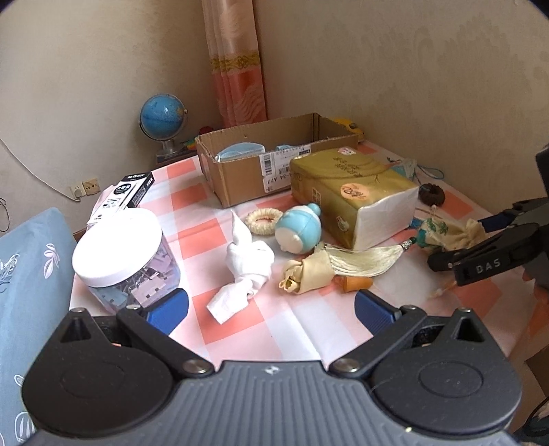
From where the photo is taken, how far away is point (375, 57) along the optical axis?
387mm

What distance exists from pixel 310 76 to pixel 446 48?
41.5 cm

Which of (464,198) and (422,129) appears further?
(422,129)

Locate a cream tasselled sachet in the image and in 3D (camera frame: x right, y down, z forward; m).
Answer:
[308,270], at (0.031, 0.034, 0.211)

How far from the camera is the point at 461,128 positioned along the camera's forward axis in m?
0.295

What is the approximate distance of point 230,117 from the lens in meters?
0.895

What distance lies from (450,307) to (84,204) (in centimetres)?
153.1

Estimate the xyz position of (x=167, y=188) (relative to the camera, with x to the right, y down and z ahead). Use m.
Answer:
(-0.183, -0.074, 0.419)

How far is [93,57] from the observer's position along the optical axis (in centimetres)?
76.0

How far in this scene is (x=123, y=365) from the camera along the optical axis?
2.10 inches

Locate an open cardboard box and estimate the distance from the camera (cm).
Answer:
(240, 171), 31.5 cm

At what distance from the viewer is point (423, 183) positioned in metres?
0.352

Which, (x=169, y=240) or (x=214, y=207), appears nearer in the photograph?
(x=169, y=240)

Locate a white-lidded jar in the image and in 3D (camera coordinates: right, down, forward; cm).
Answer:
[124,257], at (-12.4, 2.2, 18.9)

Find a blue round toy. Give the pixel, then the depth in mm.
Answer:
(298, 233), 240 mm

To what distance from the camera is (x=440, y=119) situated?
326 mm

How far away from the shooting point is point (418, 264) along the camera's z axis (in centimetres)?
23.5

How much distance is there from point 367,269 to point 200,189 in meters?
0.283

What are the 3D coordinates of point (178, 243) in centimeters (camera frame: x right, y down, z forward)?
(-11.5, 1.6, 30.2)

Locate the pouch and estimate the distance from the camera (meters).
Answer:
(446,233), 0.229 meters

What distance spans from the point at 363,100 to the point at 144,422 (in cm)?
58.6

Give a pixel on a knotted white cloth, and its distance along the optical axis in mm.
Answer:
(247, 263), 220 mm

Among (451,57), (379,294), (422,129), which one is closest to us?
(379,294)
